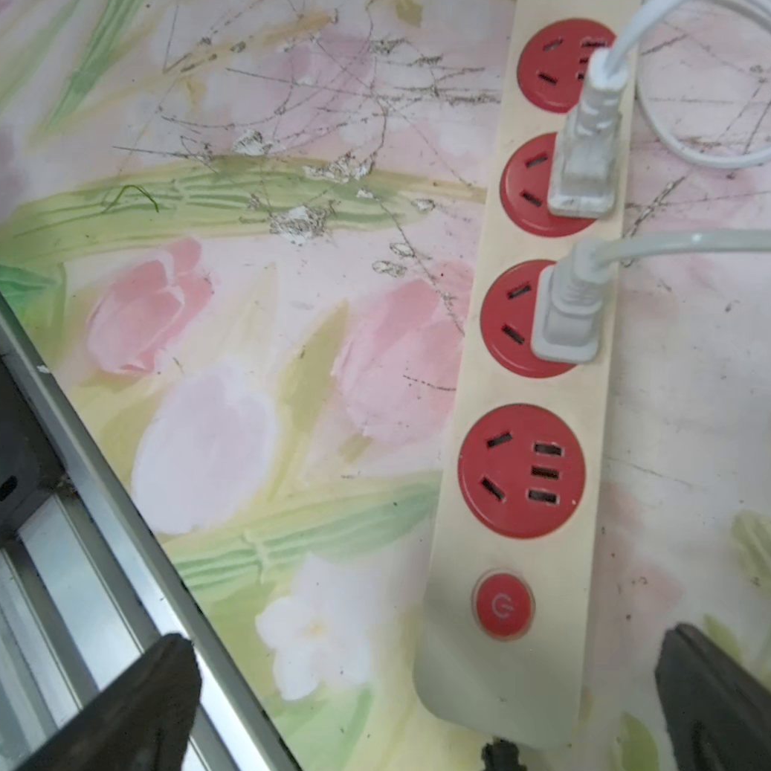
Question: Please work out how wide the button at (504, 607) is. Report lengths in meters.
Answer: 0.016 meters

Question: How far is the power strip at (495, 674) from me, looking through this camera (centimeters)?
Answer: 13.7 centimeters

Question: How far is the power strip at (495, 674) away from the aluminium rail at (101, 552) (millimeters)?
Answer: 165 millimeters

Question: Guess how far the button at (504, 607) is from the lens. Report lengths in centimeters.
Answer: 14.0 centimeters

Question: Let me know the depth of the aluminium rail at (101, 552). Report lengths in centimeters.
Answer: 20.4 centimeters

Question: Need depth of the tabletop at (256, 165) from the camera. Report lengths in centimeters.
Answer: 23.6 centimeters

